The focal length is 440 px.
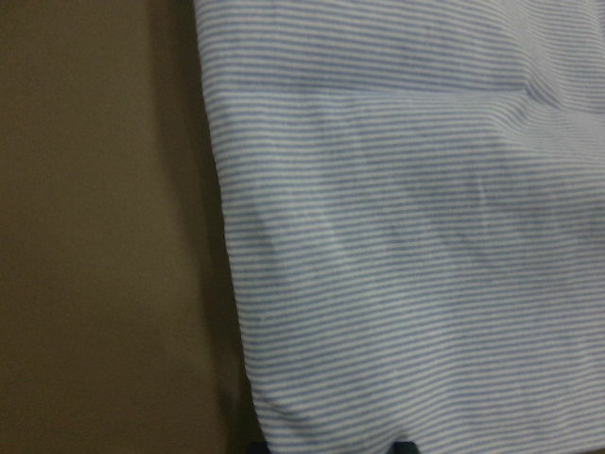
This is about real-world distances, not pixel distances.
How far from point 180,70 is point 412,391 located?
141 millimetres

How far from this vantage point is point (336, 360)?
0.15 m

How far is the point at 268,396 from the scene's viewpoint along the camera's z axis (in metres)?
0.14

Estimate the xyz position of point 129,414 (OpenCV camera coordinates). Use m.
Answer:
(-0.054, 0.057, 0.136)

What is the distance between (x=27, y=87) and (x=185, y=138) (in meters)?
0.05

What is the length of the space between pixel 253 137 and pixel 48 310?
0.272 feet

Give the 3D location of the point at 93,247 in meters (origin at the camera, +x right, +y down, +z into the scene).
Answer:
(-0.065, 0.006, 0.137)

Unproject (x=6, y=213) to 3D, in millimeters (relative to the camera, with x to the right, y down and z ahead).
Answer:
(-87, -5, 128)

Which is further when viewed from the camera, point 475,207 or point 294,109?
point 475,207

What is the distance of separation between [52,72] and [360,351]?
5.30 inches

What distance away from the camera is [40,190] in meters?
0.13

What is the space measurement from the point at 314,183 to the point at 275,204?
0.02 meters

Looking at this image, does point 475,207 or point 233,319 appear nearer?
point 233,319

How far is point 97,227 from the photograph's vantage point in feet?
0.45

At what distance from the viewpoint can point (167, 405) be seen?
0.14 m

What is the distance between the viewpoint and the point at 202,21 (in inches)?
5.81

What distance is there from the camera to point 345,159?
16.1 cm

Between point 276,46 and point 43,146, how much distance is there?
0.08 meters

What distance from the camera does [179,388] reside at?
0.14 metres

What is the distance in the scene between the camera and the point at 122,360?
0.449ft

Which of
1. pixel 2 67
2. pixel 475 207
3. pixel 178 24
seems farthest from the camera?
pixel 475 207

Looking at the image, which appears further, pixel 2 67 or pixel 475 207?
pixel 475 207

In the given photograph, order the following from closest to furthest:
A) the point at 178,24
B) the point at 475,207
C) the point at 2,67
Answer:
the point at 2,67 < the point at 178,24 < the point at 475,207
